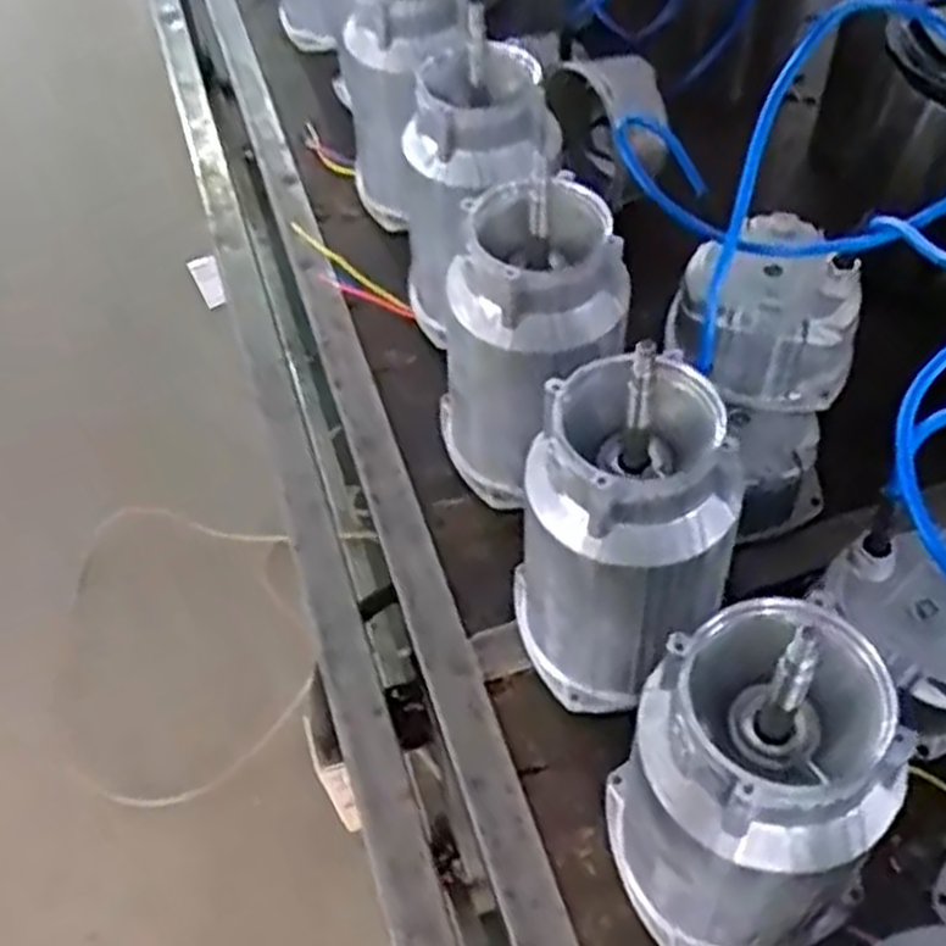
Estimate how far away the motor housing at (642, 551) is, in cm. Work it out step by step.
Opposite edges: (647, 342), (607, 714)
Physical span ≈ 21.9 cm
Apparent span = √((647 − 607)² + (714 − 342)²) = 374 px
Focal length ≈ 980 px
Depth = focal length × physical span / apparent span = 980 × 21.9 / 374 = 57.4 cm
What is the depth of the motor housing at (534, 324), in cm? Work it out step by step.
Opposite edges: (528, 179), (510, 511)
Physical span ≈ 23.1 cm
Apparent span = √((528 − 510)² + (511 − 179)²) = 332 px
Depth = focal length × physical span / apparent span = 980 × 23.1 / 332 = 68.2 cm
